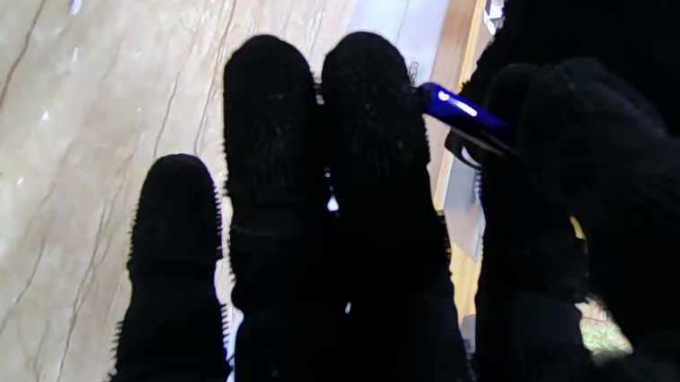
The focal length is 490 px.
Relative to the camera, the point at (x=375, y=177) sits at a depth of 3.6in.
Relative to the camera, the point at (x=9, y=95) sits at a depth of 7.1in.
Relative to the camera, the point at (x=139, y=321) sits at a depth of 4.4in.
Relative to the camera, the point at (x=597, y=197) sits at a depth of 2.6in.
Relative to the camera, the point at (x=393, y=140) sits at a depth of 3.6in.
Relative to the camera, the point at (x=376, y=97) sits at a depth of 3.6in.
